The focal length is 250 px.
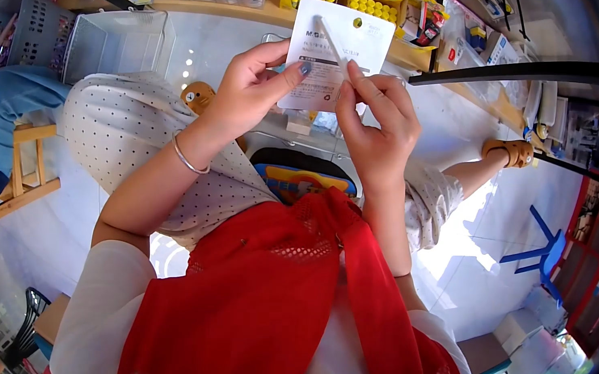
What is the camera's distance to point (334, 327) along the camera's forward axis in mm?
204

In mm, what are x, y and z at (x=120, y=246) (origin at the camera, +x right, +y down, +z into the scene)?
(-219, 81, 245)

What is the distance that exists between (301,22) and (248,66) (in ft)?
0.215

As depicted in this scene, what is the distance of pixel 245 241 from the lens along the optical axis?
13.02 inches

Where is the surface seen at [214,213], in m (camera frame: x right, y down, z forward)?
(-0.130, 0.043, 0.369)

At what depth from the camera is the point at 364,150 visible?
21.8 cm

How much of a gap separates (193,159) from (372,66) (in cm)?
21.7

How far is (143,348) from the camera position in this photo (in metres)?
0.133

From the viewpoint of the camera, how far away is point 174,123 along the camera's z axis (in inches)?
13.16

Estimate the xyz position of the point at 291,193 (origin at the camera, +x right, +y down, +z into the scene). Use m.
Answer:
(-0.017, 0.015, 0.529)

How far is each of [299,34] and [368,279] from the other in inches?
9.39

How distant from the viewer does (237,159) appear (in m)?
0.447

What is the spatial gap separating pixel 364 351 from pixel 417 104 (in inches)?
30.23

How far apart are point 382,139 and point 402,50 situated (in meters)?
0.559

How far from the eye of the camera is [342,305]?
0.229 meters

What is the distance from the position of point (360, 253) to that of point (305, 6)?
23.7 cm

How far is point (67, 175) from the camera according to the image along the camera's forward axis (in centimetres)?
69.9

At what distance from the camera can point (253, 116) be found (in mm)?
225
